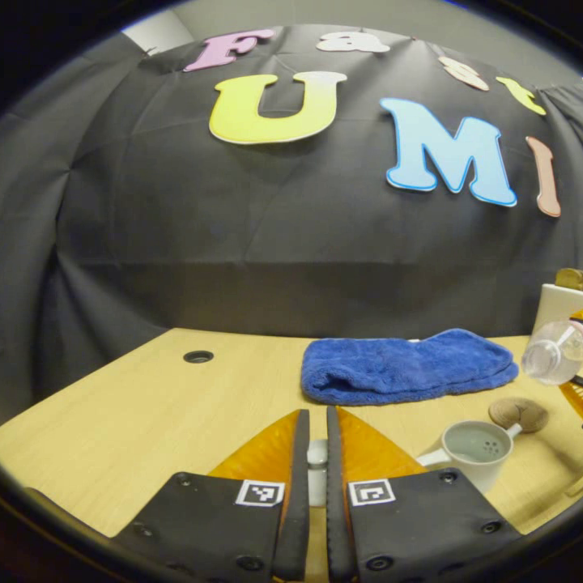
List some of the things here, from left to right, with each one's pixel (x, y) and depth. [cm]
1. blue towel: [453, 361]; 37.3 cm
2. blue letter m: [475, 142]; 48.0 cm

